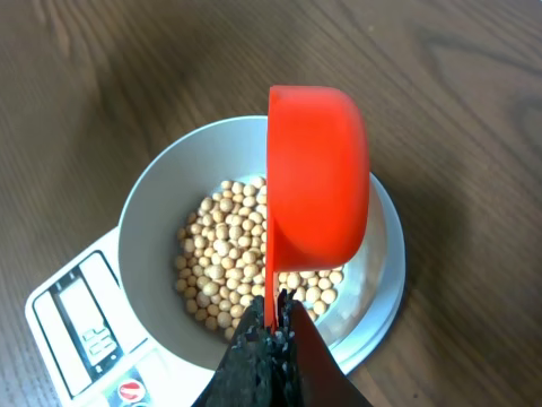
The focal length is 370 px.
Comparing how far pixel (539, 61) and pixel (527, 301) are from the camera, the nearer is pixel (527, 301).
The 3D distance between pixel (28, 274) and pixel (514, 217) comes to 0.33 meters.
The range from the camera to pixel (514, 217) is 0.24 meters.
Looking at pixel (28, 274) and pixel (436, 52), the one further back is pixel (436, 52).
